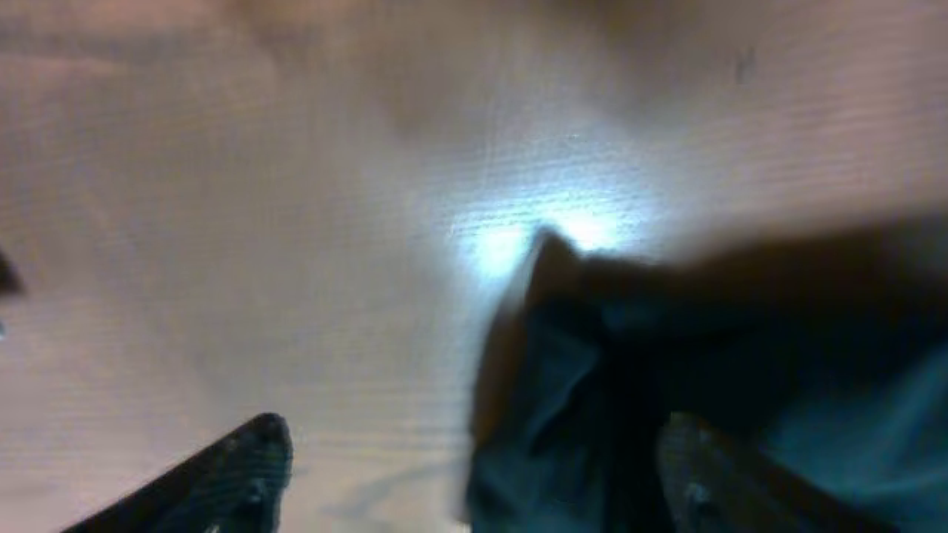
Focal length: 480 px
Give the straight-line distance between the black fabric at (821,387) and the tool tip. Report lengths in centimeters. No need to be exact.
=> 14 cm
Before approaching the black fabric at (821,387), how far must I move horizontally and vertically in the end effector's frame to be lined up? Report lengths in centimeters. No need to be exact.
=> right by 12 cm, down by 4 cm
